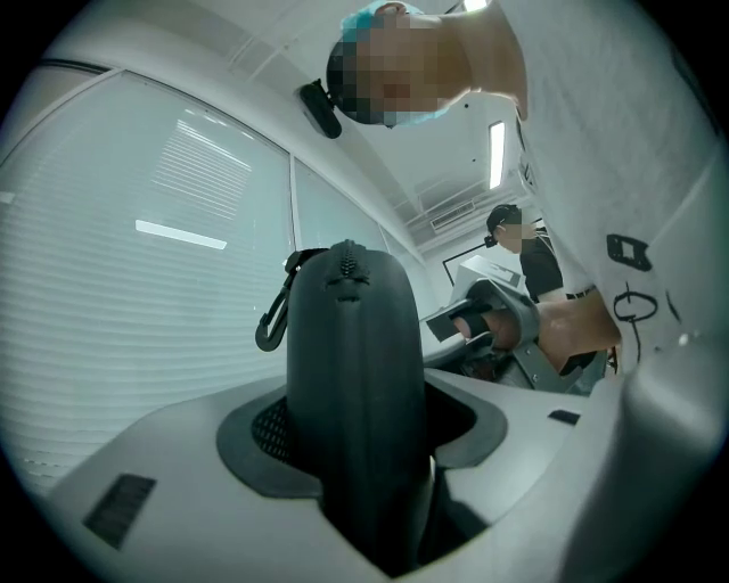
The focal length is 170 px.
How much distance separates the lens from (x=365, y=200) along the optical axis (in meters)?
1.667

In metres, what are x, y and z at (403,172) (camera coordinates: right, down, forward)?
(0.590, -1.793, 2.302)

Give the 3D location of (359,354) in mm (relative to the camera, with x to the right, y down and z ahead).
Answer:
(-2, 26, 65)

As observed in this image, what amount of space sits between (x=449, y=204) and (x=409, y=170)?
55.49 inches

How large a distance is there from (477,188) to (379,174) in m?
2.116

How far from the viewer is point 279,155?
75.0cm

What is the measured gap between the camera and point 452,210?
114.96 inches

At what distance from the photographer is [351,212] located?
127.4 cm

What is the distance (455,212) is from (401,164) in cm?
149.1

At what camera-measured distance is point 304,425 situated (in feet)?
0.208

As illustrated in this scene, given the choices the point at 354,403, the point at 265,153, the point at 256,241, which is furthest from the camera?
the point at 265,153

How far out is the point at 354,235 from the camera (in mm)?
1163

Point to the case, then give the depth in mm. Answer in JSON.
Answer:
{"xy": [347, 366], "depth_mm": 64}

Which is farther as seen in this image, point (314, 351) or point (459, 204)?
point (459, 204)

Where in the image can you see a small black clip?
[273,320]

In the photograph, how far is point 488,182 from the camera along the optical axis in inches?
81.41

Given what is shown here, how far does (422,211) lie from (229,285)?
355.8cm

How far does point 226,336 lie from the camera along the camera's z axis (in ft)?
1.080

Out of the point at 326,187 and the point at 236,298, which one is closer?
the point at 236,298
